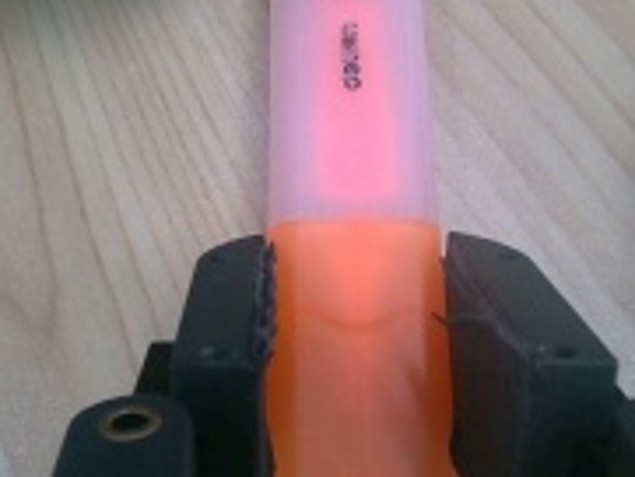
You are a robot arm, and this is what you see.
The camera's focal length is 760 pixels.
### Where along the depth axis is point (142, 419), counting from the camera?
7.1 centimeters or so.

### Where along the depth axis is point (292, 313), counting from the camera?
9.1 centimeters or so.

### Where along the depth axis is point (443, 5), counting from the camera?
13.9 centimeters or so.

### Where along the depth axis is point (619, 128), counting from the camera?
12.8 centimeters or so.

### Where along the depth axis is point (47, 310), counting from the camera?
11.5 centimeters or so.

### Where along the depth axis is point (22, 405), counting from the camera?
10.9 centimeters or so.

